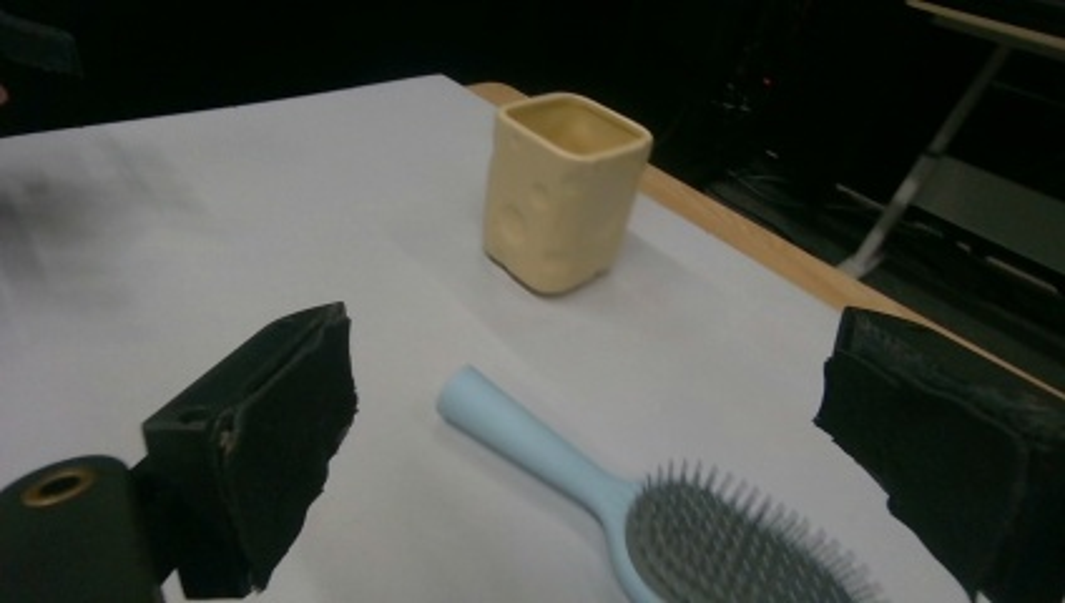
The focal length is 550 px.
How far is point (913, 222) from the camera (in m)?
1.791
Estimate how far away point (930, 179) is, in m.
1.571
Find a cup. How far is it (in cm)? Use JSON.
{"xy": [566, 189], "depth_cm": 32.8}
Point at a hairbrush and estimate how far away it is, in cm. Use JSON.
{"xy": [629, 503], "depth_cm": 25.7}
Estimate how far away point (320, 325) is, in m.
0.083
